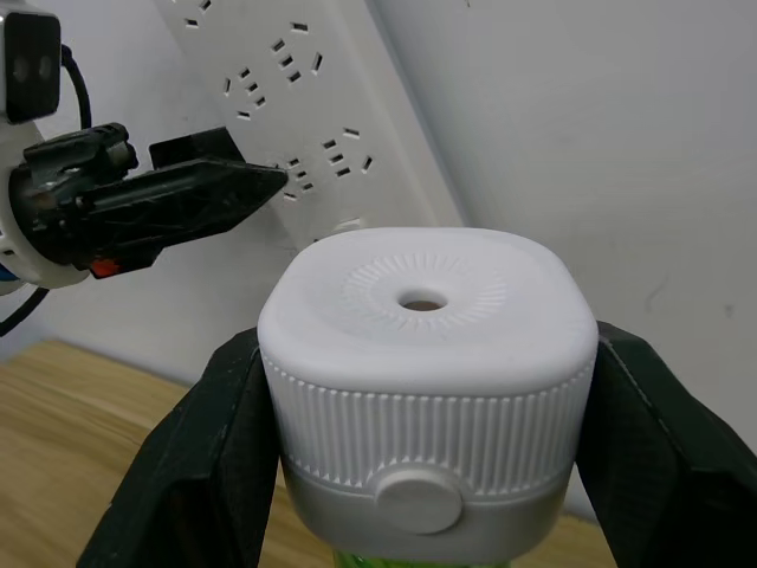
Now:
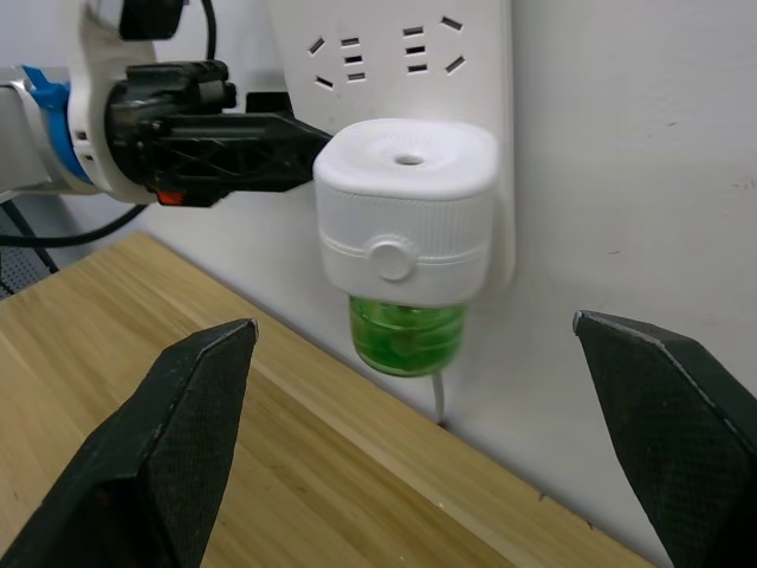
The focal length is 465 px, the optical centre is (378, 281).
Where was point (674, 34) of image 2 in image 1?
[506, 28]
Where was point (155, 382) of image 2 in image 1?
on the gripper
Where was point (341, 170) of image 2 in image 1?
moved
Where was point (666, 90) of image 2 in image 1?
[513, 76]
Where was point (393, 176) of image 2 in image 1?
moved
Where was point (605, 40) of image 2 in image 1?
[452, 43]
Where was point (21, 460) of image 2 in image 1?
out of view
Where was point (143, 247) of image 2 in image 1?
[51, 351]
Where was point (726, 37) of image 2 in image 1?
[547, 23]
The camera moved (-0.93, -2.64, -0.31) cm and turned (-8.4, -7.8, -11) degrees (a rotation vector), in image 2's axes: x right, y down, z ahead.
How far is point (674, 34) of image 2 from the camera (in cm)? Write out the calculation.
Match in image 1: (506, 28)
Lens distortion: small
Corrected for the turn = (506, 28) rotated by (8.4, 7.8, 11) degrees = (655, -46)
Shift in y = -46 - 34 = -80 px
Pixels from centre = -46 - 281 = -327 px
Depth = (focal length * move down - pixels from centre * move ahead) / shift = (465 * (-2.64) - (-327) * (-0.31)) / (-80) = (-1227.6 - 101.37) / (-80) = -1328.97 / (-80) = 16.6 cm
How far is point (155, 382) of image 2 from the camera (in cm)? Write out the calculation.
Match in image 1: it moves with the camera, so can't triangulate
Depth by eye ~ 7.2 cm
